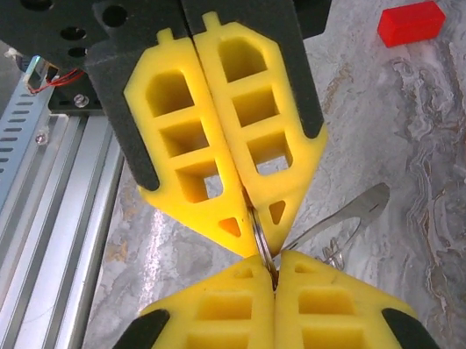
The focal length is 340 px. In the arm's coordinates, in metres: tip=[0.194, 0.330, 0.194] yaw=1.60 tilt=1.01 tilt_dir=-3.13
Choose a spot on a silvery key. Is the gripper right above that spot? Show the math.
Silvery key: at (263, 244)
Going straight down, the gripper lands at: (272, 327)
Gap right in the picture: about -0.003 m
Gap up in the picture: about 0.006 m
Picture right, in the arm's axes = (cos(yaw), sin(yaw)) = (cos(1.60), sin(1.60)) = (-0.029, 1.000)
Picture up, in the arm's axes = (-sin(yaw), cos(yaw)) = (-1.000, -0.029)
Move = gap right * picture right + gap up * picture up = -0.003 * (-0.029, 1.000) + 0.006 * (-1.000, -0.029) = (-0.006, -0.003) m
Target = tip + move = (0.194, 0.330) + (-0.006, -0.003) = (0.188, 0.327) m
Length of the move = sqrt((-0.006)^2 + (-0.003)^2) = 0.007 m
Lined up (within 0.02 m)? 0.007 < 0.02, so yes
